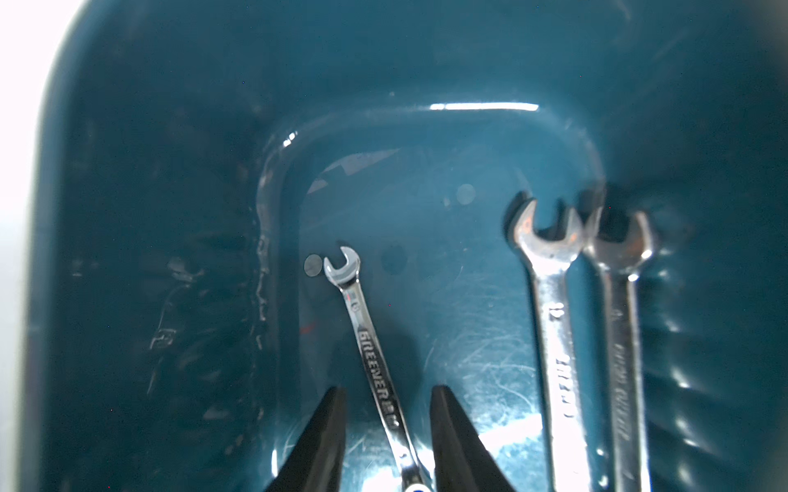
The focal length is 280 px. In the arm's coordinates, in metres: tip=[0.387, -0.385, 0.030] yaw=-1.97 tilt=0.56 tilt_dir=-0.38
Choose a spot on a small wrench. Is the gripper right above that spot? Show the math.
Small wrench: at (375, 362)
Where the gripper would land: (391, 383)
Error right in the picture ≈ -0.006 m
Error up in the picture ≈ 0.007 m
Picture right, in the arm's axes = (cos(yaw), sin(yaw)) = (cos(-1.97), sin(-1.97)) = (-0.389, -0.921)
Picture up, in the arm's axes = (-sin(yaw), cos(yaw)) = (0.921, -0.389)
Move = error right * picture right + error up * picture up = -0.006 * (-0.389, -0.921) + 0.007 * (0.921, -0.389) = (0.009, 0.003) m
New position = tip + move = (0.387, -0.385) + (0.009, 0.003) = (0.396, -0.382) m
Distance to move = sqrt(0.009^2 + 0.003^2) = 0.009 m
Lined up (within 0.02 m)? 0.009 < 0.02, so yes
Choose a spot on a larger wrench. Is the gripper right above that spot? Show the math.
Larger wrench: at (549, 307)
Where the gripper would land: (391, 383)
Error right in the picture ≈ 0.060 m
Error up in the picture ≈ 0.027 m
Picture right, in the arm's axes = (cos(yaw), sin(yaw)) = (cos(-1.97), sin(-1.97)) = (-0.389, -0.921)
Picture up, in the arm's axes = (-sin(yaw), cos(yaw)) = (0.921, -0.389)
Move = error right * picture right + error up * picture up = 0.060 * (-0.389, -0.921) + 0.027 * (0.921, -0.389) = (0.002, -0.066) m
New position = tip + move = (0.387, -0.385) + (0.002, -0.066) = (0.389, -0.451) m
Distance to move = sqrt(0.002^2 + (-0.066)^2) = 0.066 m
Lined up (within 0.02 m)? 0.066 >= 0.02, so no
